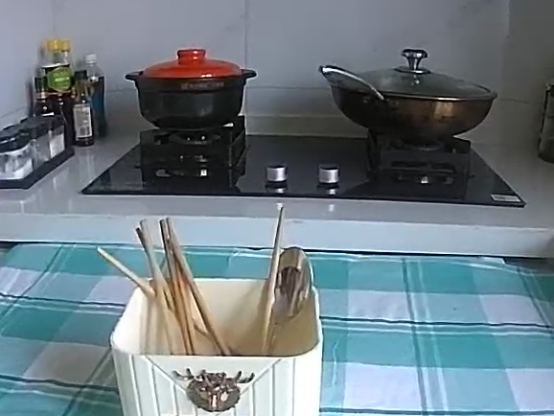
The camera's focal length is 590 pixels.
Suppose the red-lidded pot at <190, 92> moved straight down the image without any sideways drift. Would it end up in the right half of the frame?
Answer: no
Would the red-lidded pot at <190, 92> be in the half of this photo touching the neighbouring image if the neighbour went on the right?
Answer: no
